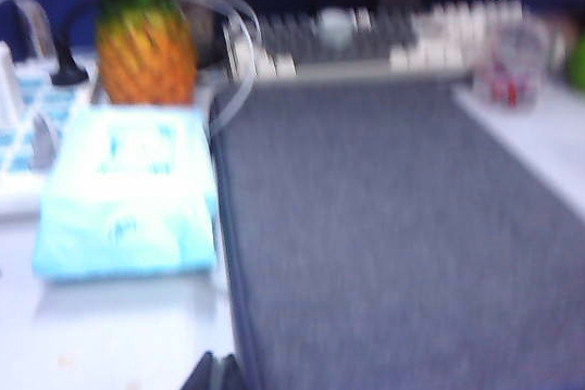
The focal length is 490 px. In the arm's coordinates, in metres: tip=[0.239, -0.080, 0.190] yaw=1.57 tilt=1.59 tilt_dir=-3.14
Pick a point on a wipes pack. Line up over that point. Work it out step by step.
Wipes pack: at (128, 196)
Where the gripper would land: below the picture
Error right in the picture ≈ -0.089 m
Error up in the picture ≈ 0.221 m
Picture right, in the arm's axes = (cos(yaw), sin(yaw)) = (cos(1.57), sin(1.57)) = (0.001, 1.000)
Picture up, in the arm's axes = (-sin(yaw), cos(yaw)) = (-1.000, 0.001)
Move = error right · picture right + error up · picture up = -0.089 · (0.001, 1.000) + 0.221 · (-1.000, 0.001) = (-0.221, -0.089) m
New position = tip + move = (0.239, -0.080) + (-0.221, -0.089) = (0.018, -0.169) m
Length of the move = √((-0.221)² + (-0.089)²) = 0.238 m
Lined up already (within 0.02 m)? 0.238 ≥ 0.02, so no
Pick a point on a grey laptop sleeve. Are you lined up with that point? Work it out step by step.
Grey laptop sleeve: at (399, 239)
Where the gripper would land: below the picture
Error right in the picture ≈ 0.097 m
Error up in the picture ≈ 0.217 m
Picture right, in the arm's axes = (cos(yaw), sin(yaw)) = (cos(1.57), sin(1.57)) = (0.001, 1.000)
Picture up, in the arm's axes = (-sin(yaw), cos(yaw)) = (-1.000, 0.001)
Move = error right · picture right + error up · picture up = 0.097 · (0.001, 1.000) + 0.217 · (-1.000, 0.001) = (-0.217, 0.097) m
New position = tip + move = (0.239, -0.080) + (-0.217, 0.097) = (0.022, 0.017) m
Length of the move = √((-0.217)² + 0.097²) = 0.238 m
Lined up (within 0.02 m)? 0.238 ≥ 0.02, so no
